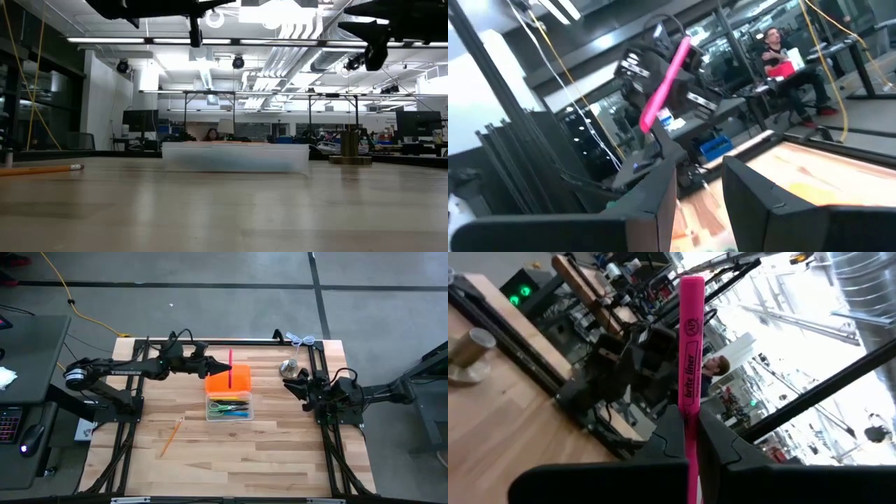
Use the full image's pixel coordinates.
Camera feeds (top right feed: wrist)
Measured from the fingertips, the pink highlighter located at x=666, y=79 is 231 millimeters away.
